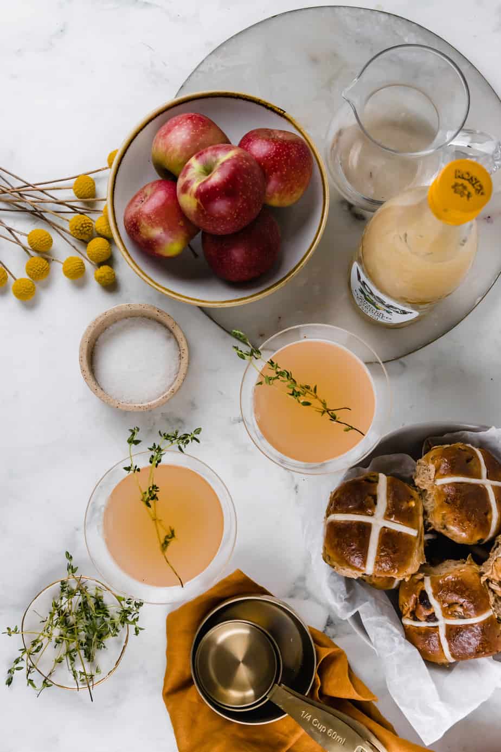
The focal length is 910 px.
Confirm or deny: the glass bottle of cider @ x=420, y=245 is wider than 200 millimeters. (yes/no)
no
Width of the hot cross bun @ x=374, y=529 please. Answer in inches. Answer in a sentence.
The width of the hot cross bun @ x=374, y=529 is 3.1 inches.
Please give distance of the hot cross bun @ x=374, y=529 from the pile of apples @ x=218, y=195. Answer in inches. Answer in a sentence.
The pile of apples @ x=218, y=195 lies at a distance from the hot cross bun @ x=374, y=529 of about 11.5 inches.
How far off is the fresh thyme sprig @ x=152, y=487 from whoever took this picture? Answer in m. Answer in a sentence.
Looking through the camera, the fresh thyme sprig @ x=152, y=487 is about 0.774 meters away.
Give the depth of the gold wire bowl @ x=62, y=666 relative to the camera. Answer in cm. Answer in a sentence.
The gold wire bowl @ x=62, y=666 appears at a camera distance of 83.2 centimeters.
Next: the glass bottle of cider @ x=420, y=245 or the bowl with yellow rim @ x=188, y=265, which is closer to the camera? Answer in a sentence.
Comparing the glass bottle of cider @ x=420, y=245 and the bowl with yellow rim @ x=188, y=265, the smaller distance from the camera belongs to the glass bottle of cider.
